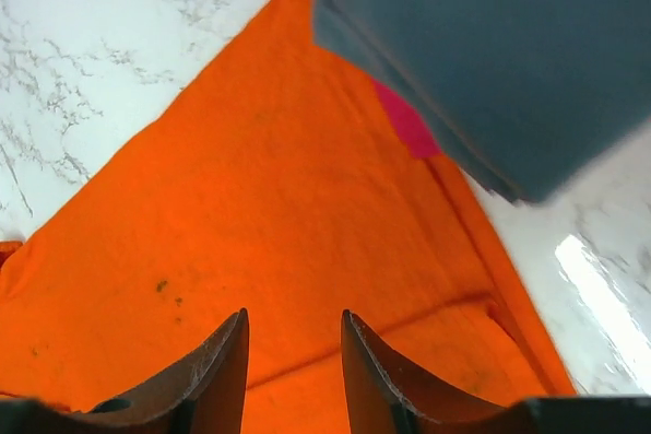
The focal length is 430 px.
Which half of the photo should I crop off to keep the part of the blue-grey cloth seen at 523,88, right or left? Left
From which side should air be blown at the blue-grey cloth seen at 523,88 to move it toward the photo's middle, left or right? Right
